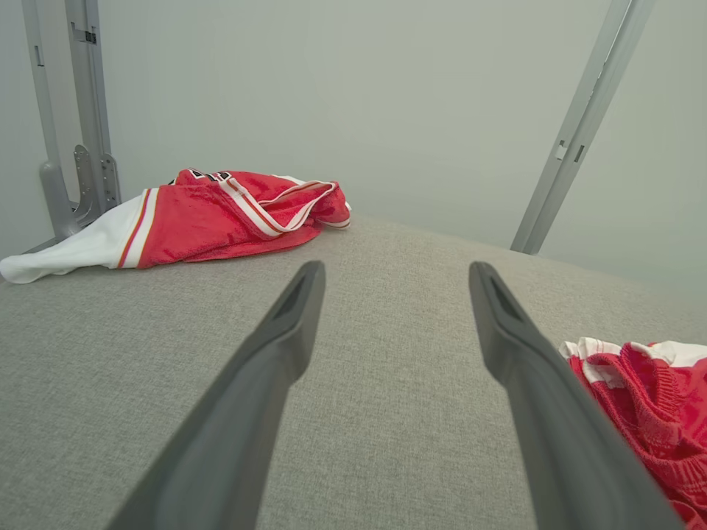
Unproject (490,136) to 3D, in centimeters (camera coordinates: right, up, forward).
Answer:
(25.8, 24.4, 65.0)

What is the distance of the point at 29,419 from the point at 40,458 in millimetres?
26

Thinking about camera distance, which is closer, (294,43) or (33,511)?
(33,511)

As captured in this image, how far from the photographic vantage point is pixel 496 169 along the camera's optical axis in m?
0.68

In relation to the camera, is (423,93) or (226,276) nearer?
(226,276)

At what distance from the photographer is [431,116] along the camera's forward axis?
648 mm

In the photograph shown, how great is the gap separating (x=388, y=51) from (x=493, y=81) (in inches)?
7.61

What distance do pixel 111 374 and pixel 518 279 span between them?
1.277 feet

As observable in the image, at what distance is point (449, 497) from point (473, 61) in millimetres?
647

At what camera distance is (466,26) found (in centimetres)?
57.1

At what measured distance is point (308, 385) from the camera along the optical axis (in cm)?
24.0

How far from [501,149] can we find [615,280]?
323 mm

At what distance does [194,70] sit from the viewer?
26.19 inches

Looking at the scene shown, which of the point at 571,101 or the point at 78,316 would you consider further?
the point at 571,101

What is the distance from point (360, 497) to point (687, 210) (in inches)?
33.59

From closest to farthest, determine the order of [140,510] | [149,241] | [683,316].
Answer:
[140,510] → [149,241] → [683,316]

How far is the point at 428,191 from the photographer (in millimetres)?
715

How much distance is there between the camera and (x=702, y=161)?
0.61 meters

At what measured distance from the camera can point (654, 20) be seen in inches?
20.66

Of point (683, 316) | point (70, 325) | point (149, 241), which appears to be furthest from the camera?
point (683, 316)

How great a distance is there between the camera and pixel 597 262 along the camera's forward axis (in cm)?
73.5

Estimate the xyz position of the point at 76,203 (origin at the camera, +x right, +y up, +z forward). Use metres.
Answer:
(-0.537, 0.121, 0.730)

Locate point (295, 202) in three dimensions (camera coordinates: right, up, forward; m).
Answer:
(-0.061, 0.068, 0.391)
